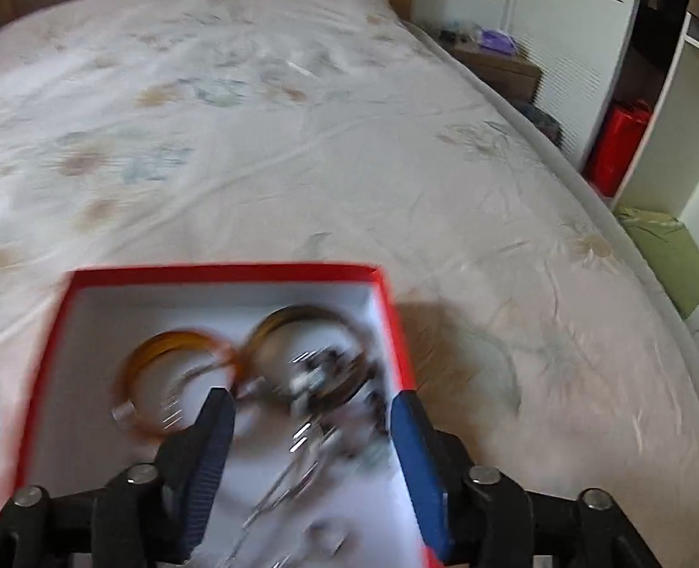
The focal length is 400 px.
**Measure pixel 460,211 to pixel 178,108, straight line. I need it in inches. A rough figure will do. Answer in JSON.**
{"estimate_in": 15}

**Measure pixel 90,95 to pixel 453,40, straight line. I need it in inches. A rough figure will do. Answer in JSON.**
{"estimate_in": 55}

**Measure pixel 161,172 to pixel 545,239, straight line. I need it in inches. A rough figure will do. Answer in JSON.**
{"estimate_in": 14}

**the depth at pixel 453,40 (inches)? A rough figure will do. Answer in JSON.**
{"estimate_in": 54}

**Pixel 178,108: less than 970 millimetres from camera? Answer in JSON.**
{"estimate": true}

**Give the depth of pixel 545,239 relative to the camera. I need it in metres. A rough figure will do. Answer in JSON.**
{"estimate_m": 0.32}

